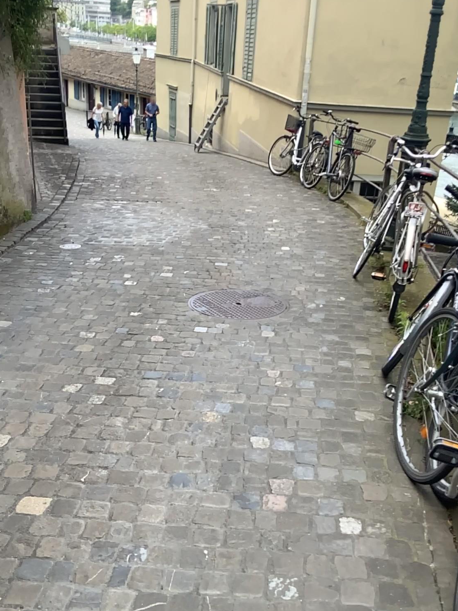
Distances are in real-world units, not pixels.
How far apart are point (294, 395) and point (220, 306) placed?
1.42 meters

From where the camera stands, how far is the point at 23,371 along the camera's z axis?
3.40 meters

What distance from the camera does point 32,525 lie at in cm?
223

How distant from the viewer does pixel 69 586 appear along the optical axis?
6.44 ft

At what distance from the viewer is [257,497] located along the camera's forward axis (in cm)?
242

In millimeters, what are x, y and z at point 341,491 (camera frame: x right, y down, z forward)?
(425, 704, 2464)

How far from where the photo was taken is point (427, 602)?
6.33 ft

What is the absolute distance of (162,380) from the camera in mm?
3349

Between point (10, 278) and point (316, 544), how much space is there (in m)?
3.46

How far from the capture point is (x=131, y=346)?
3.76m

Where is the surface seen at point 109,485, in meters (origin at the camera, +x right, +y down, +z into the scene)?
(-0.45, 0.68, 2.47)

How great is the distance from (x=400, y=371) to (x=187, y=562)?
131 cm

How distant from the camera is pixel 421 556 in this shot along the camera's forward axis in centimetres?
212

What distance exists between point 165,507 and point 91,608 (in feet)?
1.71

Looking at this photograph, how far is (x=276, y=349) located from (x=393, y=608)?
2.02 metres

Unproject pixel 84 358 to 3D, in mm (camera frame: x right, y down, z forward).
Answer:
(-779, 288, 3567)

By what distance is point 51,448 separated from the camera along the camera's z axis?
2.70 m
